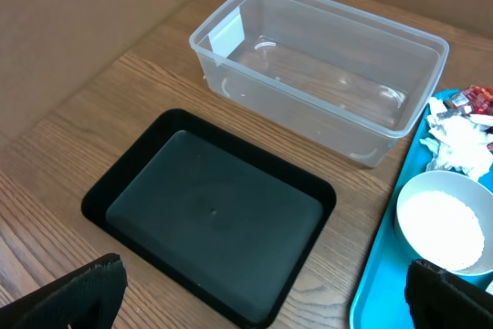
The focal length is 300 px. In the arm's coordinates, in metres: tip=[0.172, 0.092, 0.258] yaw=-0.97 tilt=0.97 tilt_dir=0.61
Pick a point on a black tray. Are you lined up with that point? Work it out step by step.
Black tray: pixel (217, 210)
Going straight down, the gripper lands at: (268, 315)
Offset right in the picture ≈ -0.066 m
Offset up in the picture ≈ 0.123 m
Picture right, in the arm's axes = (cos(yaw), sin(yaw)) = (cos(-0.97), sin(-0.97)) = (0.565, -0.825)
Picture up, in the arm's axes = (-sin(yaw), cos(yaw)) = (0.825, 0.565)
Move = offset right × picture right + offset up × picture up = -0.066 × (0.565, -0.825) + 0.123 × (0.825, 0.565) = (0.064, 0.124) m
Goal = tip + move = (0.172, 0.092) + (0.064, 0.124) = (0.236, 0.216) m
Distance to move = √(0.064² + 0.124²) = 0.140 m
Lined up (within 0.02 m)? 0.140 ≥ 0.02, so no
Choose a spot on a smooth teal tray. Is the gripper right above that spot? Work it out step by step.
Smooth teal tray: pixel (380, 311)
Going straight down, the gripper lands at: (268, 315)
Offset right in the picture ≈ 0.124 m
Offset up in the picture ≈ 0.005 m
Picture right, in the arm's axes = (cos(yaw), sin(yaw)) = (cos(-0.97), sin(-0.97)) = (0.565, -0.825)
Picture up, in the arm's axes = (-sin(yaw), cos(yaw)) = (0.825, 0.565)
Move = offset right × picture right + offset up × picture up = 0.124 × (0.565, -0.825) + 0.005 × (0.825, 0.565) = (0.074, -0.099) m
Goal = tip + move = (0.172, 0.092) + (0.074, -0.099) = (0.246, -0.007) m
Distance to move = √(0.074² + (-0.099)²) = 0.124 m
Lined up (within 0.02 m)? 0.124 ≥ 0.02, so no
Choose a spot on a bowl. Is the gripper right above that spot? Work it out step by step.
Bowl: pixel (446, 182)
Going straight down, the gripper lands at: (268, 315)
Offset right in the picture ≈ 0.219 m
Offset up in the picture ≈ 0.144 m
Picture right, in the arm's axes = (cos(yaw), sin(yaw)) = (cos(-0.97), sin(-0.97)) = (0.565, -0.825)
Picture up, in the arm's axes = (-sin(yaw), cos(yaw)) = (0.825, 0.565)
Move = offset right × picture right + offset up × picture up = 0.219 × (0.565, -0.825) + 0.144 × (0.825, 0.565) = (0.243, -0.099) m
Goal = tip + move = (0.172, 0.092) + (0.243, -0.099) = (0.415, -0.007) m
Distance to move = √(0.243² + (-0.099)²) = 0.262 m
Lined up (within 0.02 m)? 0.262 ≥ 0.02, so no
